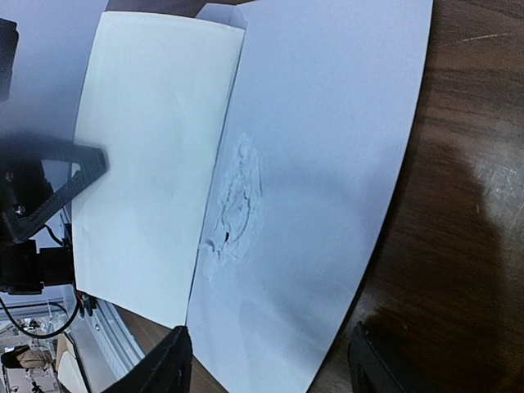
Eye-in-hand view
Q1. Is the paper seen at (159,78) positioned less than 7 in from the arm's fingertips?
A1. yes

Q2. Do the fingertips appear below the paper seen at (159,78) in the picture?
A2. yes

